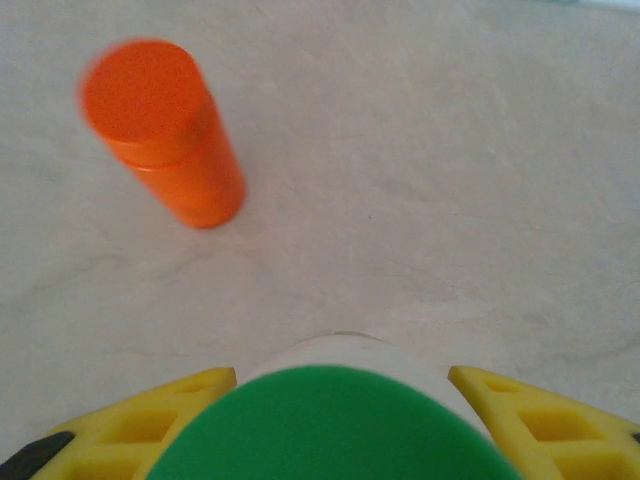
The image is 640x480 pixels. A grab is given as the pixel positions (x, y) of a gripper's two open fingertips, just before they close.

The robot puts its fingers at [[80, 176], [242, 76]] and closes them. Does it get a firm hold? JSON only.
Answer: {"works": true}

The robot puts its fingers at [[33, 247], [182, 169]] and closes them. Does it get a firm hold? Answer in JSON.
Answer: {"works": false, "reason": "finger_hits_object"}

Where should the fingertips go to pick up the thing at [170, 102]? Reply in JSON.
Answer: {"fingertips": [[99, 169], [233, 94]]}

